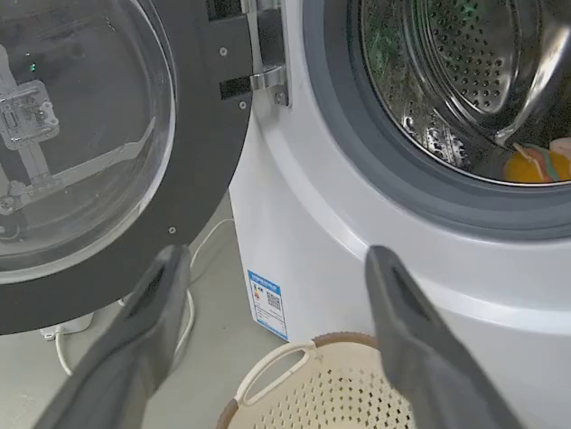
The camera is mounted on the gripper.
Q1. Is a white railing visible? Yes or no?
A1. no

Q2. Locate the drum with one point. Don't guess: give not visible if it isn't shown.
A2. (501, 47)

